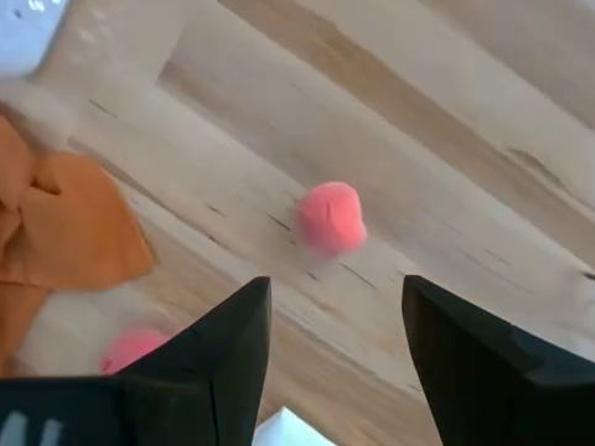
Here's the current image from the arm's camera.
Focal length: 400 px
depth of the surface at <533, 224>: 177 mm
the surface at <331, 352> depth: 201 mm
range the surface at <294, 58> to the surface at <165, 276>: 119 mm
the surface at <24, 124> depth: 186 mm
